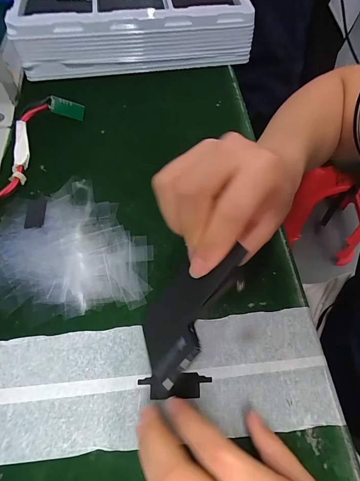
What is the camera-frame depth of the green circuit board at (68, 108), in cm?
34.5
